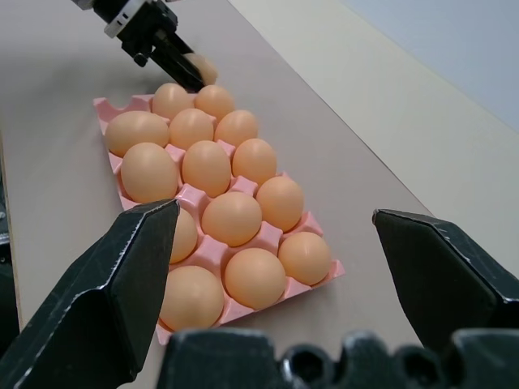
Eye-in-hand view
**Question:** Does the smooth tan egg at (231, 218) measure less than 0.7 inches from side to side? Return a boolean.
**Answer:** false

